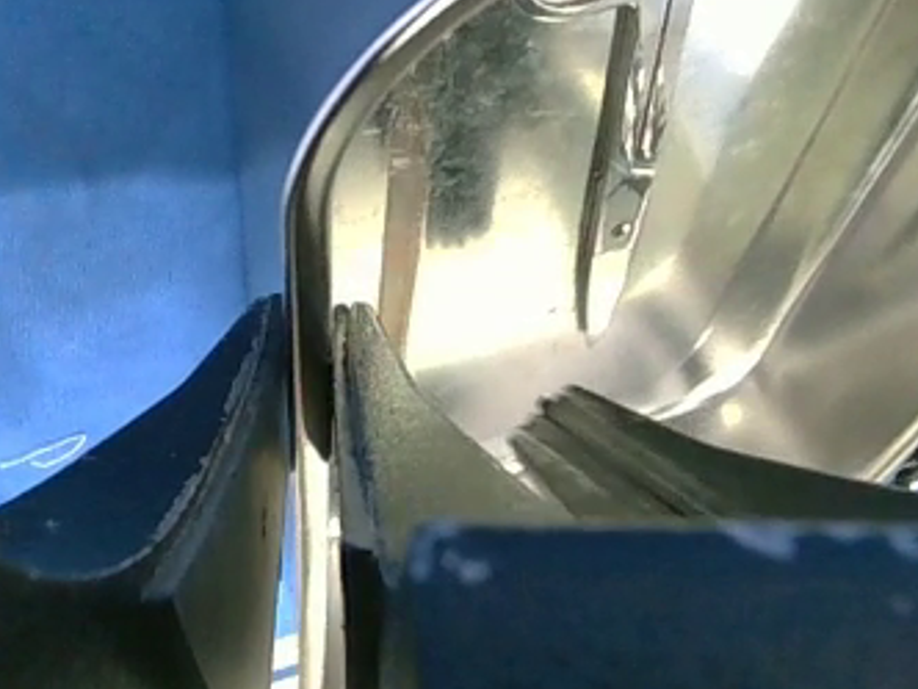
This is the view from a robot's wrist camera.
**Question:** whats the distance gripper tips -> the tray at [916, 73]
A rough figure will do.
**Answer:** 13 centimeters

